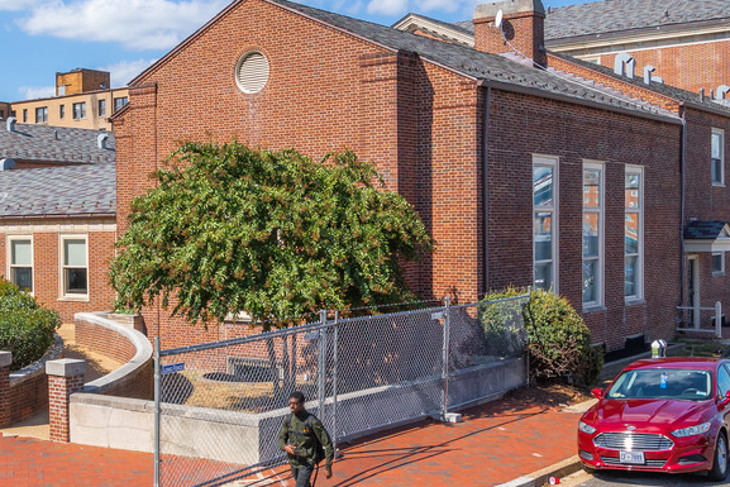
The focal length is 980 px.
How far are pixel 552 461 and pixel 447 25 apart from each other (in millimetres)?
21732

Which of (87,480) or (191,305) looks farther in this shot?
(191,305)

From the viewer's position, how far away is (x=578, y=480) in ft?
43.6

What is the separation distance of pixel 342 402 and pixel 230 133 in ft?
31.2

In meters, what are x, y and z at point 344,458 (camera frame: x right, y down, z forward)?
(-0.30, 2.95, 13.65)

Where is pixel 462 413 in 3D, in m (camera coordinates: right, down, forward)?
(1.58, 2.80, 16.64)

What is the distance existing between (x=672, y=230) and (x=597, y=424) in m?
15.6

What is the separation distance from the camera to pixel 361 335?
14.9 meters

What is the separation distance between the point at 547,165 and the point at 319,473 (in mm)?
10849

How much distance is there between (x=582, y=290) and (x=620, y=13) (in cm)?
3263

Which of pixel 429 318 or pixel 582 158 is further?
pixel 582 158

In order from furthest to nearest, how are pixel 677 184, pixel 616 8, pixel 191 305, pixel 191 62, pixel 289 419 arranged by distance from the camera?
pixel 616 8 > pixel 677 184 > pixel 191 62 > pixel 191 305 > pixel 289 419

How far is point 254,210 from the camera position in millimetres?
15223

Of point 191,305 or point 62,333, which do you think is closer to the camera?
point 191,305

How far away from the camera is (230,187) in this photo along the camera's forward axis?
1549cm

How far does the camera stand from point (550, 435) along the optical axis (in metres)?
15.4

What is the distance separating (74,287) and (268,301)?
15.3m

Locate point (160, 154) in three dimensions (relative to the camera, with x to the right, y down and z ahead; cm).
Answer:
(-492, -212, 2297)

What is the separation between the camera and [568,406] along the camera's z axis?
58.5 feet

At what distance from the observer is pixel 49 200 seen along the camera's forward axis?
1156 inches

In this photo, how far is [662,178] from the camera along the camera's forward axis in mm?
26883

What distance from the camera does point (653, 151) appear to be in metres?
26.4

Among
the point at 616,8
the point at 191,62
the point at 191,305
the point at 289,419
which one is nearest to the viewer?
the point at 289,419
